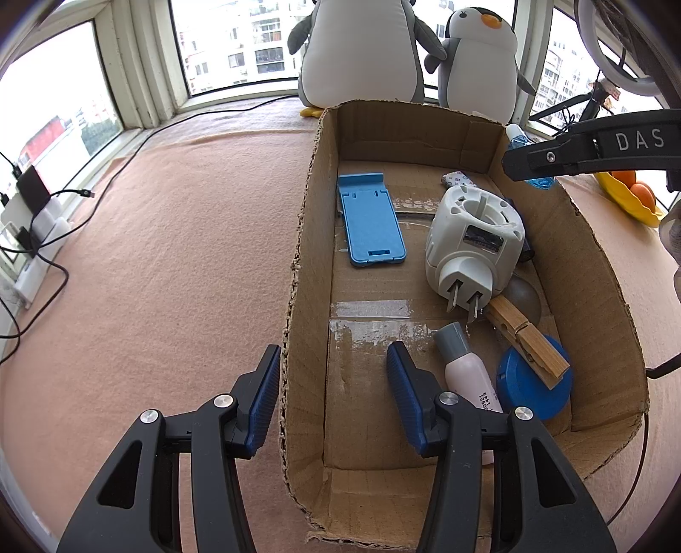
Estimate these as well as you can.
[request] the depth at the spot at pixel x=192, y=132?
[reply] The spot at pixel x=192, y=132 sits 322mm from the camera.
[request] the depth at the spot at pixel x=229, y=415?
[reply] The spot at pixel x=229, y=415 sits 70mm from the camera.
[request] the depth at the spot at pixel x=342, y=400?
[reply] The spot at pixel x=342, y=400 sits 117mm from the camera.
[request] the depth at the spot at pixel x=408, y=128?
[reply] The spot at pixel x=408, y=128 sits 199mm from the camera.
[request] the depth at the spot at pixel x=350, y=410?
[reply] The spot at pixel x=350, y=410 sits 114mm from the camera.
